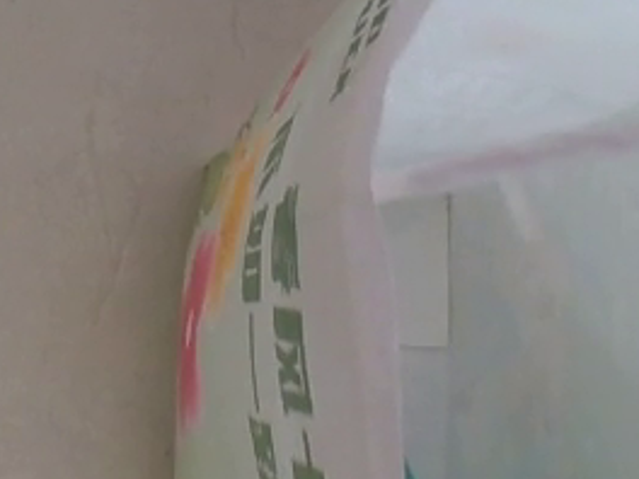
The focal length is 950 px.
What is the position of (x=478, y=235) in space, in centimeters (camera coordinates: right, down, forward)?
(6.8, -0.1, 40.0)

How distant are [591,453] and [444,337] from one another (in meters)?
0.101

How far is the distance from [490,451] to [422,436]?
0.035 m

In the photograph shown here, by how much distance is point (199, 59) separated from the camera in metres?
0.408

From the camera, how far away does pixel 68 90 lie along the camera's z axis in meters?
0.386

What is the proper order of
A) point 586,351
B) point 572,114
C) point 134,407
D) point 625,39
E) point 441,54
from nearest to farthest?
point 625,39 < point 441,54 < point 572,114 < point 586,351 < point 134,407

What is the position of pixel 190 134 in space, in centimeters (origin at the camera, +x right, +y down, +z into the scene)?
(-5.2, -4.2, 40.0)

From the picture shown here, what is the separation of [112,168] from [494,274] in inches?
6.28

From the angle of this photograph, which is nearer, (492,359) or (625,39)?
(625,39)

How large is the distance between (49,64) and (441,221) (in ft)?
0.562

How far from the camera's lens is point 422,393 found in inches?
16.24

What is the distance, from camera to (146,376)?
1.227 feet

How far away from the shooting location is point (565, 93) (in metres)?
0.298

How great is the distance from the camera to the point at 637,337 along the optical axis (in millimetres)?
312

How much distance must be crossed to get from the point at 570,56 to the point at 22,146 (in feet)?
0.696

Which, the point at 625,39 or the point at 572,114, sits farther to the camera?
the point at 572,114

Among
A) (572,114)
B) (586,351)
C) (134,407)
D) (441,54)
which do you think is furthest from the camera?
(134,407)

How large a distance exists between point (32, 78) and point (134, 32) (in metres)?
0.045

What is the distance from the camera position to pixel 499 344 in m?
0.387

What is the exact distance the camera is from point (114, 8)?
0.399m

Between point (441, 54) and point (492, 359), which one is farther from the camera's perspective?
point (492, 359)

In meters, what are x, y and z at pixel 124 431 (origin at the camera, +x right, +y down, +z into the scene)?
(-0.075, 0.075, 0.367)

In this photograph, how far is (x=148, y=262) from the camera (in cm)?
38.3
